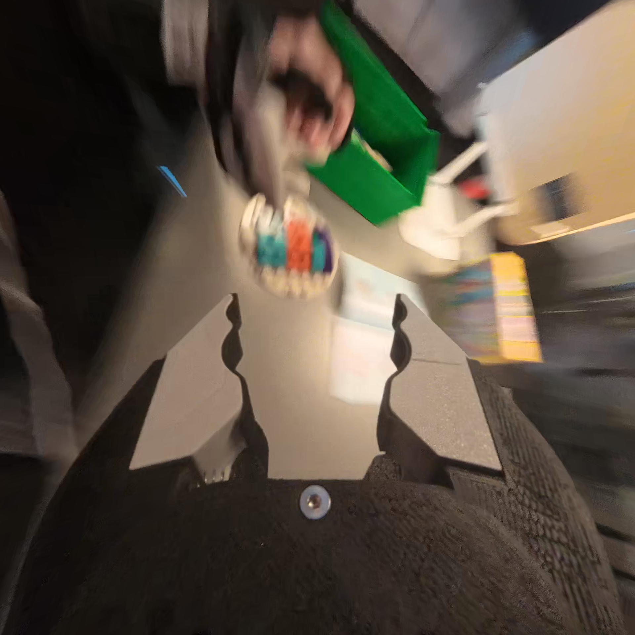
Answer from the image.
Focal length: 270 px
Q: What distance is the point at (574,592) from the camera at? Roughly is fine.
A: Roughly 0.04 m from the viewpoint.
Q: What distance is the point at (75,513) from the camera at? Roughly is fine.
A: Roughly 0.05 m from the viewpoint.
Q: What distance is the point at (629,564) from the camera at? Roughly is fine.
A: Roughly 1.39 m from the viewpoint.
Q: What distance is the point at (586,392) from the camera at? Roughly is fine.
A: Roughly 2.62 m from the viewpoint.
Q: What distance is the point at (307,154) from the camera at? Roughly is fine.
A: Roughly 0.17 m from the viewpoint.
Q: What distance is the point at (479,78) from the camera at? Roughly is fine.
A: Roughly 2.04 m from the viewpoint.
